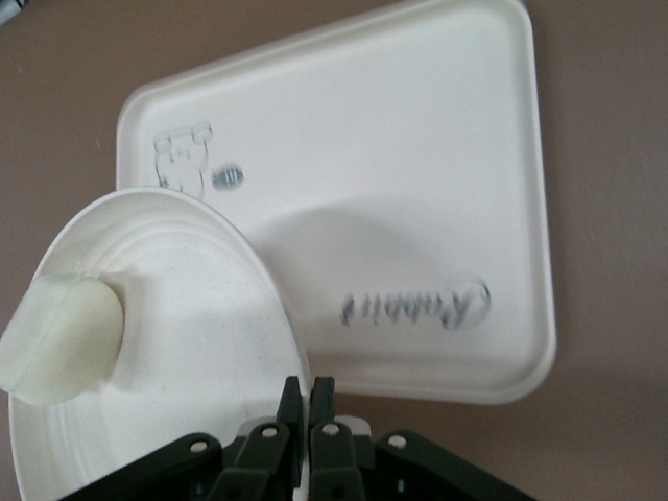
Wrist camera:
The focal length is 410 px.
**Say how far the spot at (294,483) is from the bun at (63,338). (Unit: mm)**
145 millimetres.

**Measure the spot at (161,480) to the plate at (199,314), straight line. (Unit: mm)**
108 millimetres.

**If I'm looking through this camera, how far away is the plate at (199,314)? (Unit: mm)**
198 millimetres.

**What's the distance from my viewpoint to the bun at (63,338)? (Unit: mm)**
199 millimetres.

